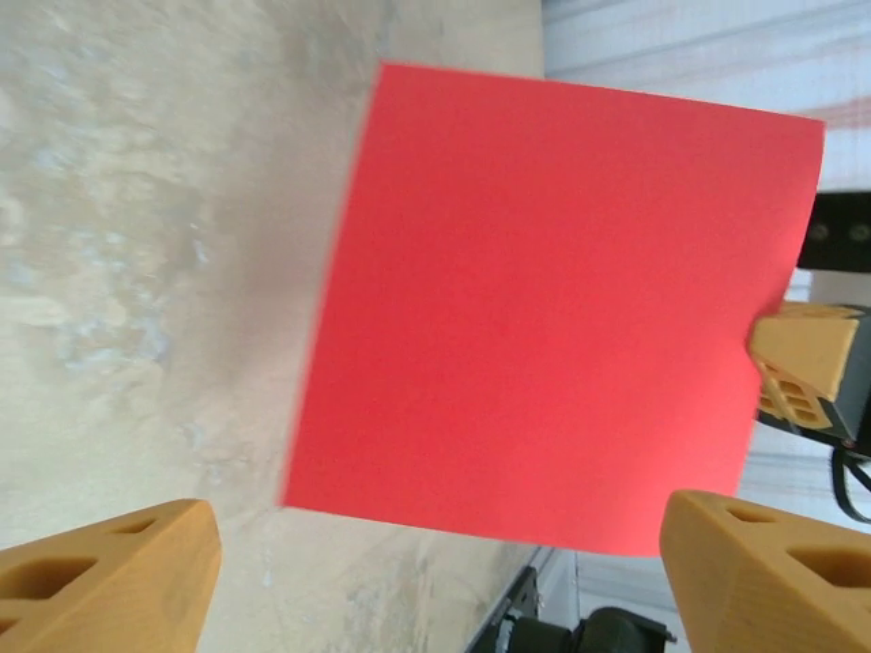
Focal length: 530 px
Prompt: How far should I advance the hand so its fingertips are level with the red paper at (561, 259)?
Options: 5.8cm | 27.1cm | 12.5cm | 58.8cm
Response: 12.5cm

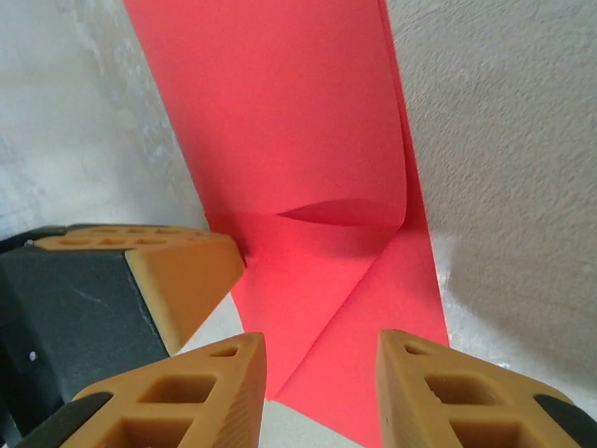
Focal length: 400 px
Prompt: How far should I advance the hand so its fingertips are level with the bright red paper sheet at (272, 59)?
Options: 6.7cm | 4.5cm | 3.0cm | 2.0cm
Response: 4.5cm

